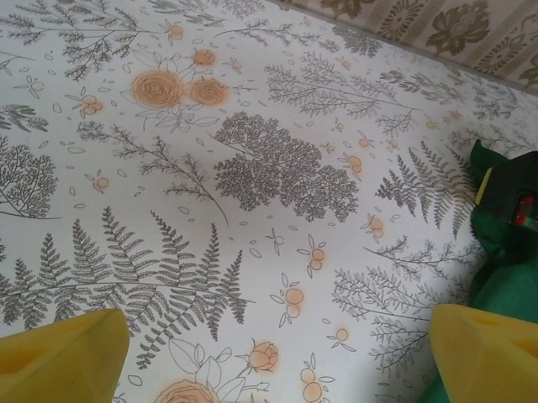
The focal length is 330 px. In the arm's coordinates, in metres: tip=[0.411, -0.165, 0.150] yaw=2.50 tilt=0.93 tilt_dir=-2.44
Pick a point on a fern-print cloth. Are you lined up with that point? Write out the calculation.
Fern-print cloth: at (239, 175)
Going straight down, the gripper lands at: (218, 341)
Offset right in the picture ~ 0.009 m
Offset up in the picture ~ 0.120 m
Picture right, in the arm's axes = (cos(yaw), sin(yaw)) = (cos(2.50), sin(2.50)) = (-0.801, 0.598)
Picture up, in the arm's axes = (-sin(yaw), cos(yaw)) = (-0.598, -0.801)
Move = offset right * picture right + offset up * picture up = 0.009 * (-0.801, 0.598) + 0.120 * (-0.598, -0.801) = (-0.079, -0.091) m
Target = tip + move = (0.411, -0.165) + (-0.079, -0.091) = (0.332, -0.256) m
Distance to move = sqrt((-0.079)**2 + (-0.091)**2) = 0.121 m
Lined up (within 0.02 m)? 0.121 >= 0.02, so no
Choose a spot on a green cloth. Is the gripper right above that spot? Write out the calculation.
Green cloth: at (505, 283)
Going straight down, the gripper lands at: (218, 341)
Offset right in the picture ~ 0.211 m
Offset up in the picture ~ 0.039 m
Picture right, in the arm's axes = (cos(yaw), sin(yaw)) = (cos(2.50), sin(2.50)) = (-0.801, 0.598)
Picture up, in the arm's axes = (-sin(yaw), cos(yaw)) = (-0.598, -0.801)
Move = offset right * picture right + offset up * picture up = 0.211 * (-0.801, 0.598) + 0.039 * (-0.598, -0.801) = (-0.192, 0.095) m
Target = tip + move = (0.411, -0.165) + (-0.192, 0.095) = (0.219, -0.070) m
Distance to move = sqrt((-0.192)**2 + 0.095**2) = 0.214 m
Lined up (within 0.02 m)? 0.214 >= 0.02, so no
